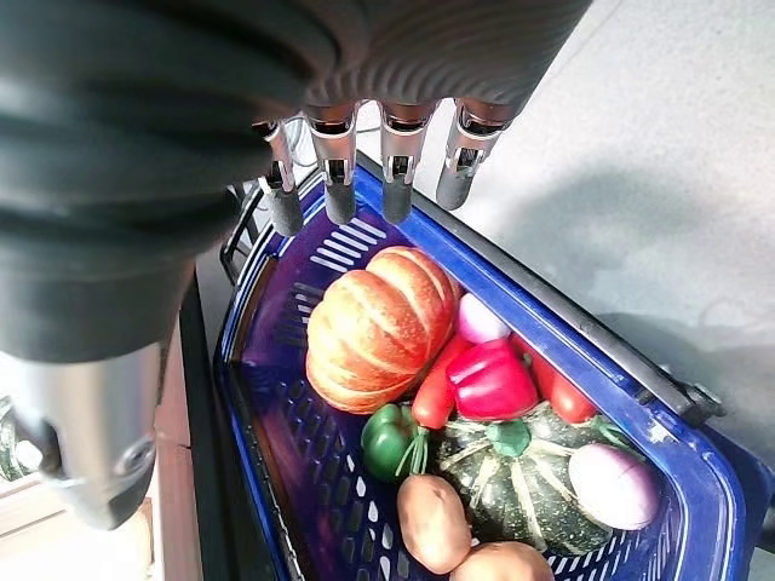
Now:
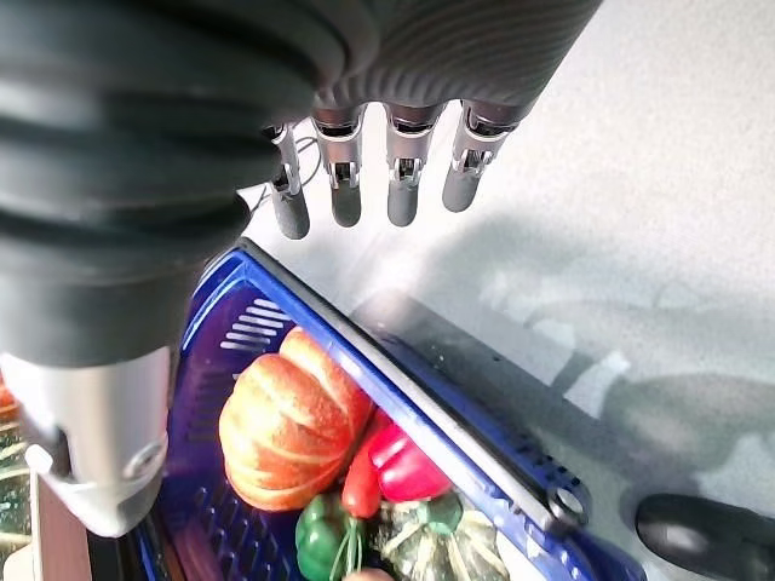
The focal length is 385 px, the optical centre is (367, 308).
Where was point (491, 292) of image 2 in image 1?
[580, 247]
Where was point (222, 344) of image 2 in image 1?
[312, 258]
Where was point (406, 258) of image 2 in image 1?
[491, 205]
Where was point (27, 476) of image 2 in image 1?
hidden
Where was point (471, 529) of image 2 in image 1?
[538, 456]
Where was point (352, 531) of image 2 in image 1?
[420, 439]
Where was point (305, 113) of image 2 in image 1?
on the gripper
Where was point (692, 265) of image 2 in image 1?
out of view
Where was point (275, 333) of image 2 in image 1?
[360, 255]
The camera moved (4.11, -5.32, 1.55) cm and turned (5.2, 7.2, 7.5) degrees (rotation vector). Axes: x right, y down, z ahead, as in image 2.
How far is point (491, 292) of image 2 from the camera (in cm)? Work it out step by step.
Same point in image 1: (580, 247)
Lens distortion: small
Corrected for the turn = (580, 247) rotated by (-5.2, -7.2, -7.5) degrees = (512, 262)
Parallax in y = 262 - 292 = -30 px
Pixels from centre = 262 - 308 = -46 px
Depth = (focal length · move down - pixels from centre · move ahead) / parallax = (385 · (-5.32) - (-46) · 1.55) / (-30) = (-2048.2 - (-71.3)) / (-30) = -1976.9 / (-30) = 65.9 cm
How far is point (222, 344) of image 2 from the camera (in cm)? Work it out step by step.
Same point in image 1: (312, 258)
Lens distortion: small
Corrected for the turn = (312, 258) rotated by (-5.2, -7.2, -7.5) degrees = (258, 303)
Parallax in y = 303 - 344 = -41 px
Pixels from centre = 303 - 308 = -5 px
Depth = (focal length · move down - pixels from centre · move ahead) / parallax = (385 · (-5.32) - (-5) · 1.55) / (-41) = (-2048.2 - (-7.75)) / (-41) = -2040.45 / (-41) = 49.8 cm
